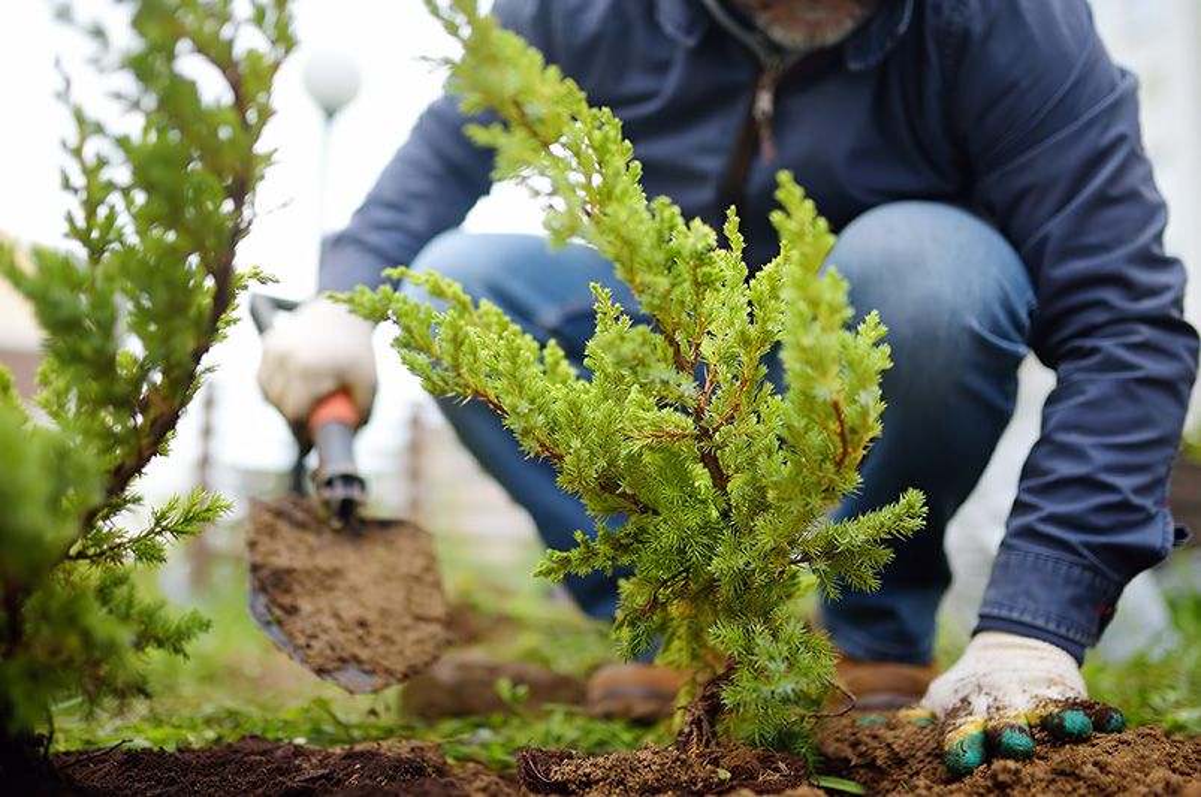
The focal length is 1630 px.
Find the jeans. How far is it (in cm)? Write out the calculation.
Position in the image: (923, 391)
Edges: (412, 292), (1013, 404)
Size in the image = √((1013 − 412)² + (404 − 292)²) = 611 px
Real size ≈ 43.0 cm
Depth = focal length × real size ÷ size in the image = 1630 × 43.0 ÷ 611 = 114.7 cm
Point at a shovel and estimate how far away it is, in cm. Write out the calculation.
Position in the image: (343, 564)
Edges: (256, 295), (382, 687)
Size in the image = √((382 − 256)² + (687 − 295)²) = 412 px
Real size ≈ 28.9 cm
Depth = focal length × real size ÷ size in the image = 1630 × 28.9 ÷ 412 = 114.3 cm
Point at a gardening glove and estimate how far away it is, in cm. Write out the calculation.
Position in the image: (1011, 700)
Edges: (920, 709), (1119, 712)
Size in the image = √((1119 − 920)² + (712 − 709)²) = 199 px
Real size ≈ 11.5 cm
Depth = focal length × real size ÷ size in the image = 1630 × 11.5 ÷ 199 = 94.2 cm
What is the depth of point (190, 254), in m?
0.776
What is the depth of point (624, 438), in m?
0.833
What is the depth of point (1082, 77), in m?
1.101
